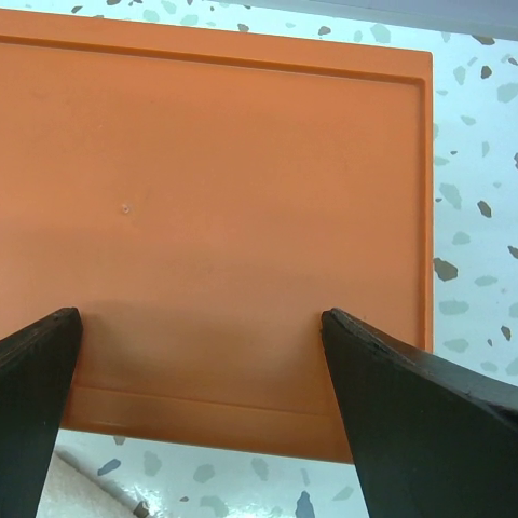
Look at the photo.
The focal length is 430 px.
Question: How far do I need to slide sideways to line up with the white towel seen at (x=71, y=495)?
Answer: Left 8 cm

